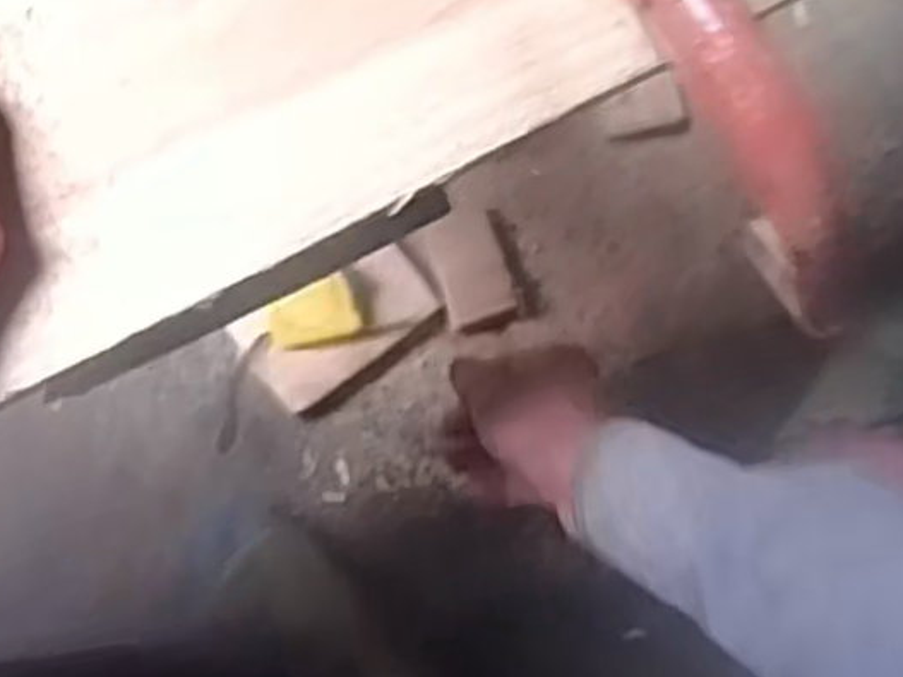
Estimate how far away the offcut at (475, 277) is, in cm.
84.1
